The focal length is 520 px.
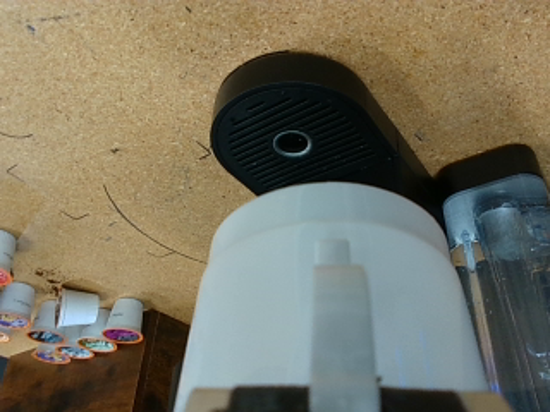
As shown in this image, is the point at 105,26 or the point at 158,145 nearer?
the point at 105,26

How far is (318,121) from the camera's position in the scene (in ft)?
1.17

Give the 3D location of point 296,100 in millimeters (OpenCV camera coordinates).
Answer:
(8, -68, 341)

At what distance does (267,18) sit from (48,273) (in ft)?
1.46

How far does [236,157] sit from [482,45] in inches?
7.14

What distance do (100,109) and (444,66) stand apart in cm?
24.8

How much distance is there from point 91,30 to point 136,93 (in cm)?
5.6

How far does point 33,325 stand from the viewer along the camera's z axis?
65.7cm

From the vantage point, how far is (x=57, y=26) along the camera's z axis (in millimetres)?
336

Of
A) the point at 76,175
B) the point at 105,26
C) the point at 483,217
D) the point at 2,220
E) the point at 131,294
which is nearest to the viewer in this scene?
the point at 105,26

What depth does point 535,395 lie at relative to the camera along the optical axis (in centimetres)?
32.5

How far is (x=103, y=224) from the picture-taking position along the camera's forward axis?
52.7 cm

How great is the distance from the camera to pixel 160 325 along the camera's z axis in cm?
69.8

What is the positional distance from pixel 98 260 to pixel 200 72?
0.31 meters

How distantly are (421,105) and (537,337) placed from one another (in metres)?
0.17

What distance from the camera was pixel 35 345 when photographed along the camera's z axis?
2.691 feet

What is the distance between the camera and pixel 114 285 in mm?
643

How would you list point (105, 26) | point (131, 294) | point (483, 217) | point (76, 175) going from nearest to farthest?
point (105, 26), point (483, 217), point (76, 175), point (131, 294)

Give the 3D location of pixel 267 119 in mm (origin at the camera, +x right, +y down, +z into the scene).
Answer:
(-11, -58, 355)

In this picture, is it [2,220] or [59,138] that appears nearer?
[59,138]

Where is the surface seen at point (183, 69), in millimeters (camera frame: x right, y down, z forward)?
(-69, -93, 361)

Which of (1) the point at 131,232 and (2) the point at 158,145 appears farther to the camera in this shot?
(1) the point at 131,232

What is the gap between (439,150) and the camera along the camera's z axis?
42.1 cm
